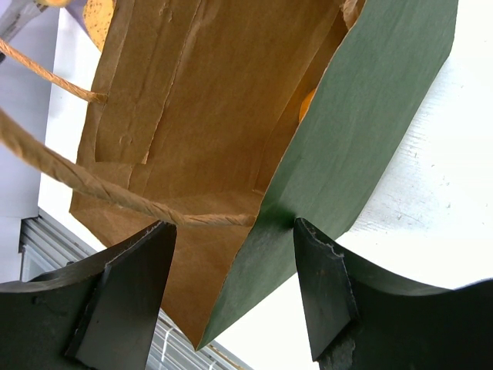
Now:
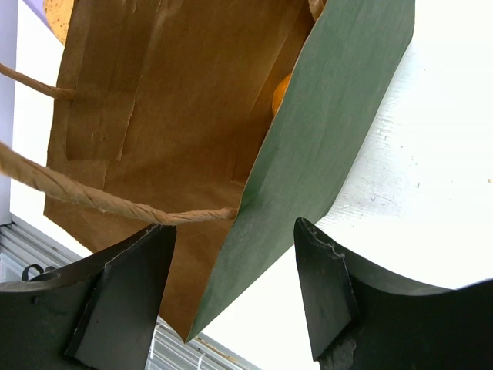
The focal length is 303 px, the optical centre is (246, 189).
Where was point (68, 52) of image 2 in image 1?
[105, 58]
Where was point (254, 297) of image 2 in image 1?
[269, 308]
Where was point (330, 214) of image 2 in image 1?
[353, 230]
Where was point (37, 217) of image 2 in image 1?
[62, 214]
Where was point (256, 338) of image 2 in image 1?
[269, 351]
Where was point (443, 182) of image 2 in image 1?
[476, 204]
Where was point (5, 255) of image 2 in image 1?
[30, 247]
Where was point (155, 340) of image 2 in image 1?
[168, 343]
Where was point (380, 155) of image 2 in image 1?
[408, 172]
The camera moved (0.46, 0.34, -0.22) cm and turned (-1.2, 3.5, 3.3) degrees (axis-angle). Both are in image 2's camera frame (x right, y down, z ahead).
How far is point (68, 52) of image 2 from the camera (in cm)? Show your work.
Same point in image 1: (105, 58)
Lens distortion: small
Corrected for the turn = (105, 58) rotated by (1.2, -3.5, -3.3) degrees = (72, 55)
Disparity in x = 72 - 68 = 4 px, too small to triangulate
Depth: about 13.5 cm
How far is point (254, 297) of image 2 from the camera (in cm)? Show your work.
Same point in image 1: (269, 308)
Lens distortion: small
Corrected for the turn = (269, 308) rotated by (1.2, -3.5, -3.3) degrees = (257, 299)
Disparity in x = 257 - 254 = 3 px, too small to triangulate
Depth: about 42.8 cm
